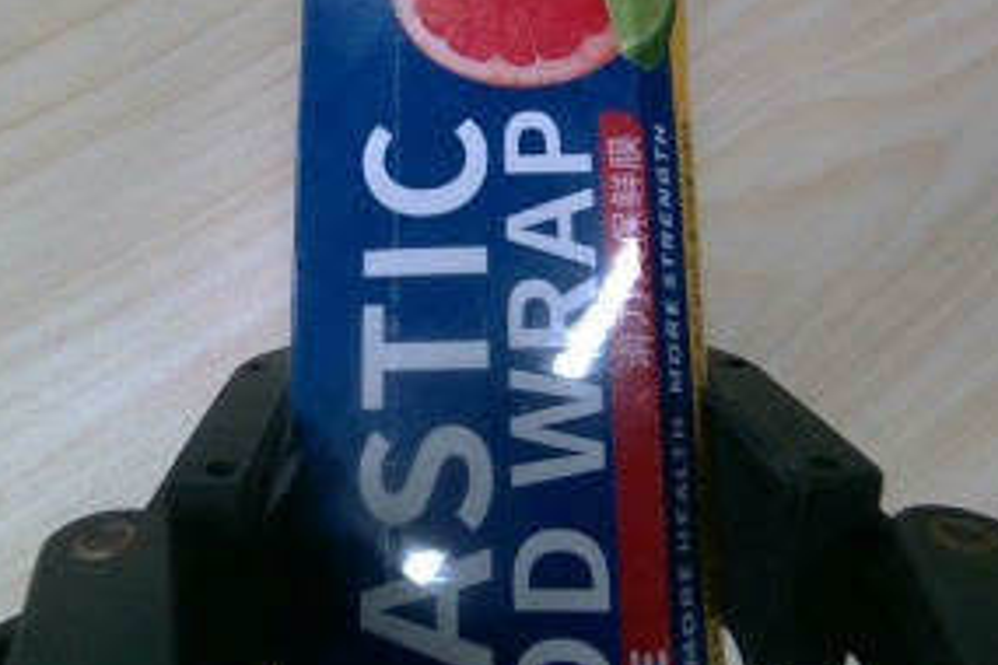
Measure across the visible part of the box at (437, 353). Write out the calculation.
Actual size: about 4.6 cm
Edges: (295, 353), (702, 353)
Size in pixels = 702 - 295 = 407 px
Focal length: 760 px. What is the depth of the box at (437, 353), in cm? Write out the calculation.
Distance from the camera = focal length * actual size / size in pixels = 760 * 4.6 / 407 = 8.6 cm
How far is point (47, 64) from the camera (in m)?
0.161
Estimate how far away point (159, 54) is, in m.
0.164
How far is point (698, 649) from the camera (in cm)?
7.8
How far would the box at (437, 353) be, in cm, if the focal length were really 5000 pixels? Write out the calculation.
Distance from the camera = focal length * actual size / size in pixels = 5000 * 4.6 / 407 = 56.5 cm
